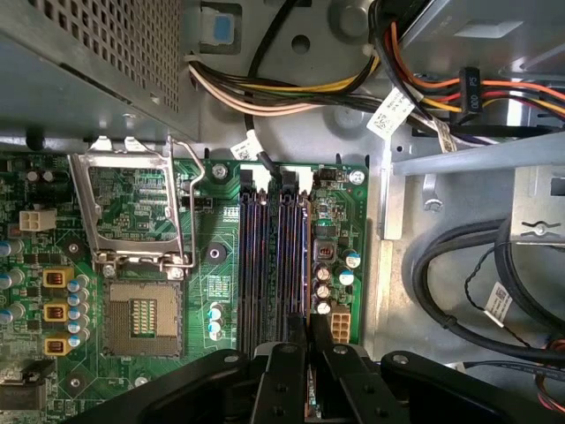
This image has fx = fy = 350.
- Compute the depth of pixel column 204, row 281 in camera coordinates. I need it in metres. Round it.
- 0.19 m
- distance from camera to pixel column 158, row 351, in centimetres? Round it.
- 19 cm
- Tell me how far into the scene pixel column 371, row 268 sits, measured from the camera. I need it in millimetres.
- 200 mm
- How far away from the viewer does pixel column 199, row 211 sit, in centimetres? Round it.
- 18 cm
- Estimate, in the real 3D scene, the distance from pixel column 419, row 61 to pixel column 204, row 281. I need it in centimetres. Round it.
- 15 cm
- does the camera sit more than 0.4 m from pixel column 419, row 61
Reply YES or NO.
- NO
